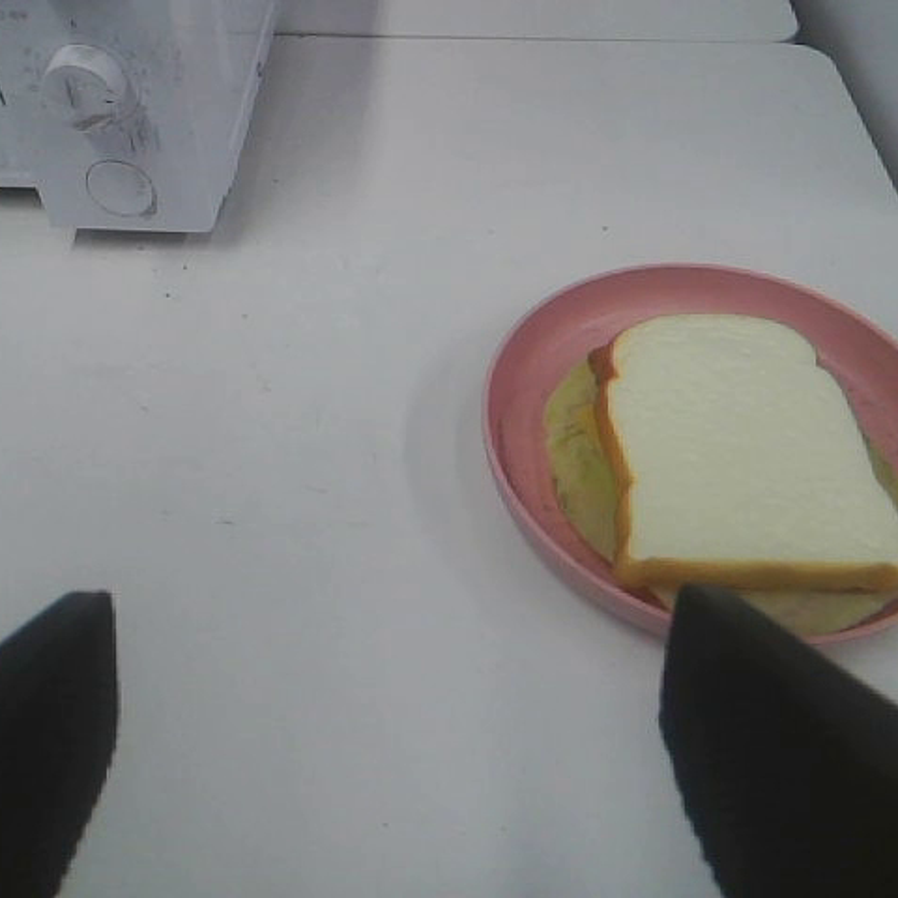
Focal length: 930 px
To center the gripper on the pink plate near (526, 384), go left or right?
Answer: Right
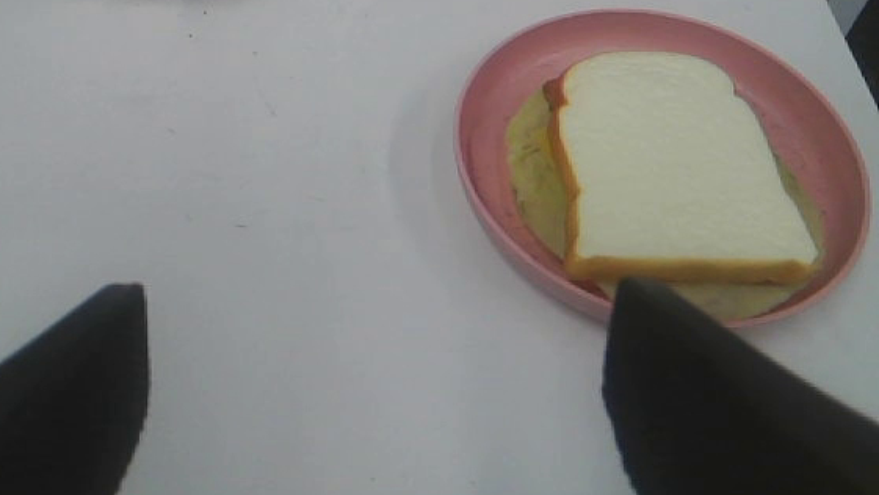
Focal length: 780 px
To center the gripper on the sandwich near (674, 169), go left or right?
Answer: Right
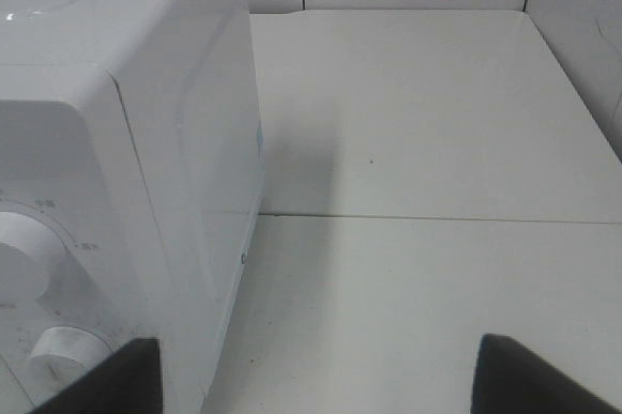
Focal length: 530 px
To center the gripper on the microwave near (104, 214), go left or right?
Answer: Left
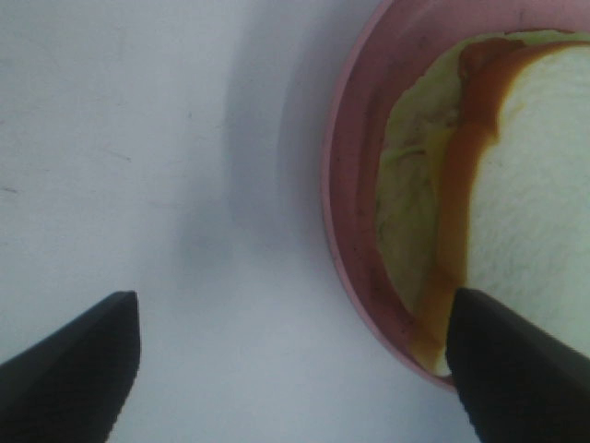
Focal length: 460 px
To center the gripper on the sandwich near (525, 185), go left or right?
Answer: Right
